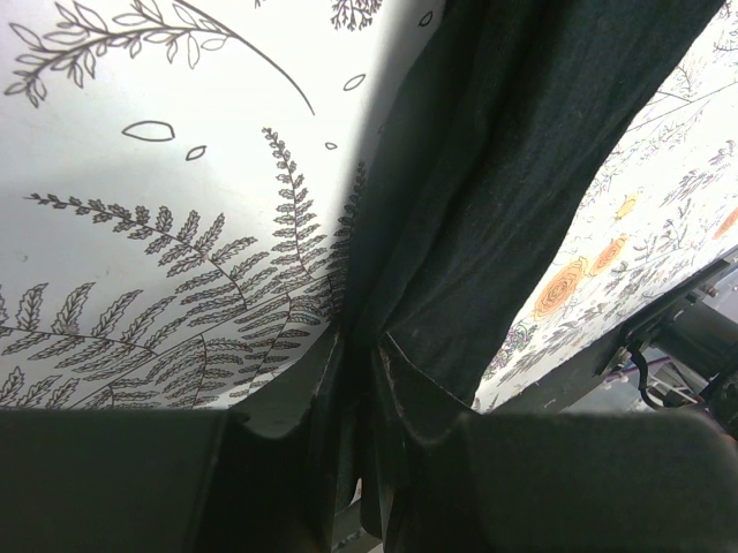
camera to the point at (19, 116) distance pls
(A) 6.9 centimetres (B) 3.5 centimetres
A

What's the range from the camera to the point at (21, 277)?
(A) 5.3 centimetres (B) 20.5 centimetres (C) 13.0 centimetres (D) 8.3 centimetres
D

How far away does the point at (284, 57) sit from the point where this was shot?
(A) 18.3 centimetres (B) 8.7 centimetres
B

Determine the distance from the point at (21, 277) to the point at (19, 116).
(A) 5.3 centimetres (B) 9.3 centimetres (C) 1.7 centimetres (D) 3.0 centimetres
D

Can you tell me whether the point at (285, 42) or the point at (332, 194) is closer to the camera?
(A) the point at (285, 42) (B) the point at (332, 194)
A

